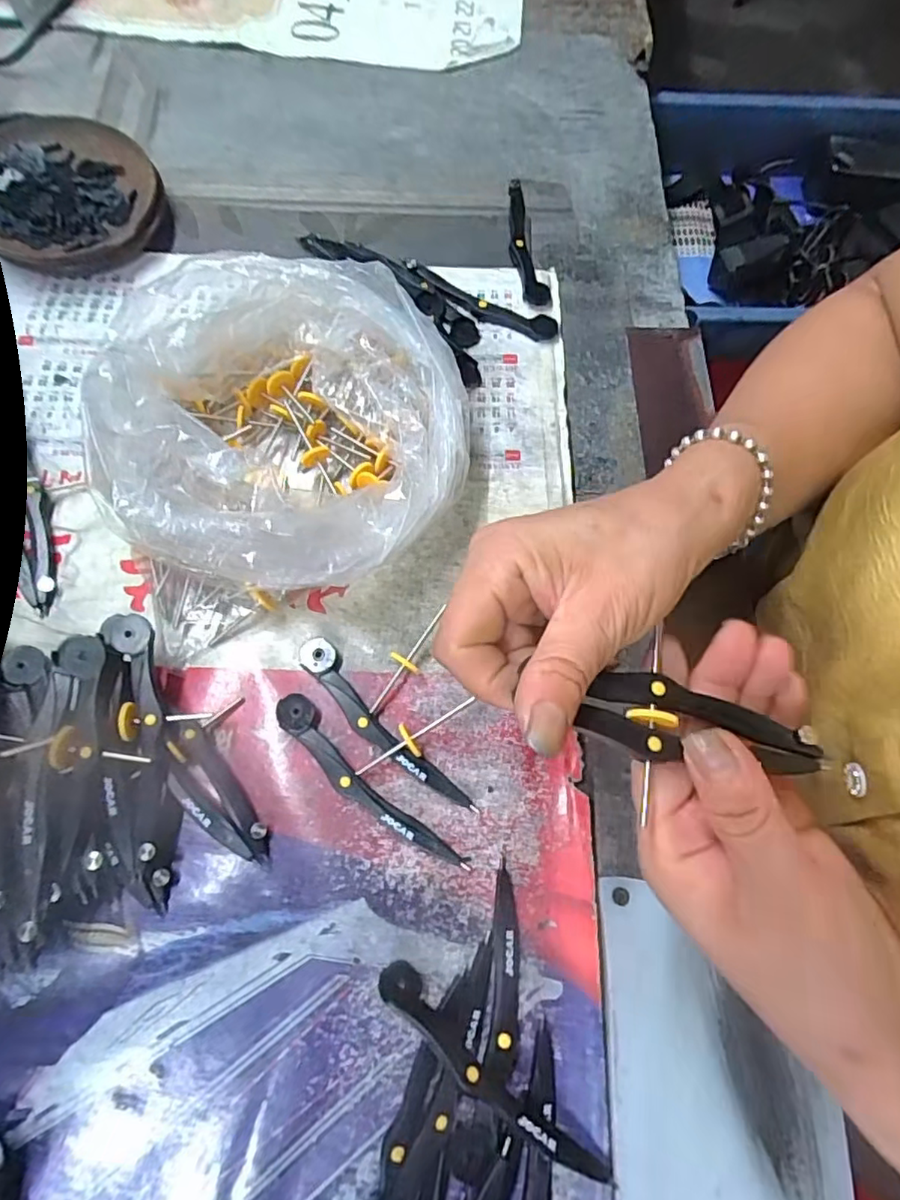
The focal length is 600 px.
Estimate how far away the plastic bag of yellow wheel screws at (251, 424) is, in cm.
30.7
